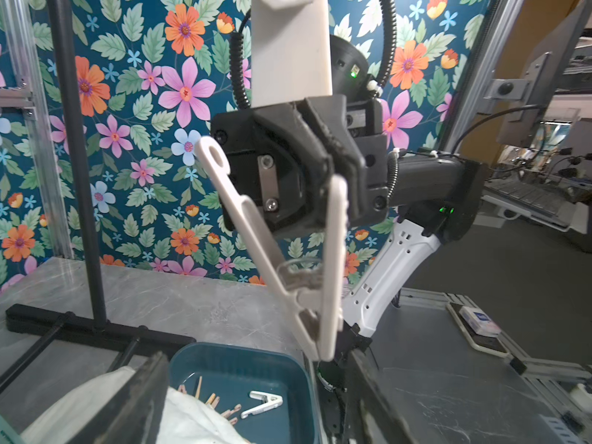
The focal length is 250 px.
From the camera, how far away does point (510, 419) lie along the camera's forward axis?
56.3 cm

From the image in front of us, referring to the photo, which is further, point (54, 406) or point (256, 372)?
point (256, 372)

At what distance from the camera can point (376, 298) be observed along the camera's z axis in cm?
44.7

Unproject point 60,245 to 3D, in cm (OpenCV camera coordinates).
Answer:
(-70.9, 6.5, 65.4)

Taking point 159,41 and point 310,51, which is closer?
point 310,51

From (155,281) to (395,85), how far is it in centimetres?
78.3

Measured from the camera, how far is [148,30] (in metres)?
0.506

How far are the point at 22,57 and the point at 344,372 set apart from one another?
92.9cm

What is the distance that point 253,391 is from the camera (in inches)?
18.14

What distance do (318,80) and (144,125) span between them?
0.623m

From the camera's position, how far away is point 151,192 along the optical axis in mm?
654

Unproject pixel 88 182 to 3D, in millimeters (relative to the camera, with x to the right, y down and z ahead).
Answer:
(-327, -59, 349)

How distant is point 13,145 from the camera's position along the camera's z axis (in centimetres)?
49.8

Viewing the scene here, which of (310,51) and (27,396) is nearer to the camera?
(310,51)

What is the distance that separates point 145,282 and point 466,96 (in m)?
0.923

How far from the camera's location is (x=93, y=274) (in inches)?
15.94

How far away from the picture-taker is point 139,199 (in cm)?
65.8
